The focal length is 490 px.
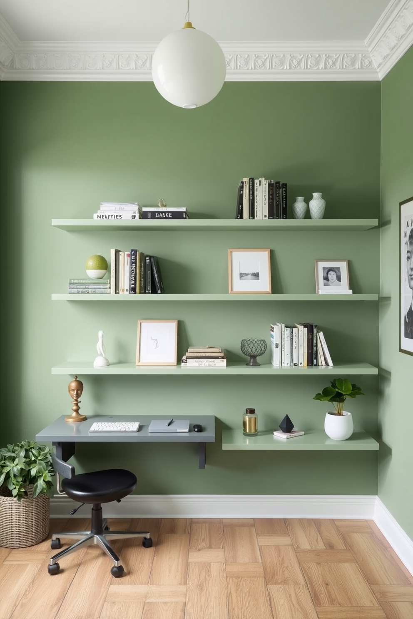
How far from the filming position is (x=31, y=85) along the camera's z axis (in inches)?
121

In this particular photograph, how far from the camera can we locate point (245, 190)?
2855mm

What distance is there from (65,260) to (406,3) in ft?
7.68

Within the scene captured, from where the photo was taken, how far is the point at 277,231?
3066mm

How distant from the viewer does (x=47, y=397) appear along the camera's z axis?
3133 millimetres

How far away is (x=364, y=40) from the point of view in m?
2.93

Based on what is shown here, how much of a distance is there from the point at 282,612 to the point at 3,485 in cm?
173

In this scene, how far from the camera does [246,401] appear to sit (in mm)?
3111

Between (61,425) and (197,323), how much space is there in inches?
40.1

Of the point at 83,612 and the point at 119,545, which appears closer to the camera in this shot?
the point at 83,612

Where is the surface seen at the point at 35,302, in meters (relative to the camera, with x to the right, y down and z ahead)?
(-1.08, -0.05, 3.11)

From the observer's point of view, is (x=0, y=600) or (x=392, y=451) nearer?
(x=0, y=600)

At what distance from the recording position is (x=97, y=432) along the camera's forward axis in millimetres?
2746

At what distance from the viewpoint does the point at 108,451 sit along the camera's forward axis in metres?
3.12

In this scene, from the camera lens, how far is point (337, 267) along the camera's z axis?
10.0 ft

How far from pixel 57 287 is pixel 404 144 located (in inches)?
86.6

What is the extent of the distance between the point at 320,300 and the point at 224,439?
102cm

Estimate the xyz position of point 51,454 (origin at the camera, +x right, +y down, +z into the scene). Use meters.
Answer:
(-0.85, 0.80, 2.71)

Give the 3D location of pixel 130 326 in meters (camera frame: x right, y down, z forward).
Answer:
(-0.48, 0.11, 3.10)

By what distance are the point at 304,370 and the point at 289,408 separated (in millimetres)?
387
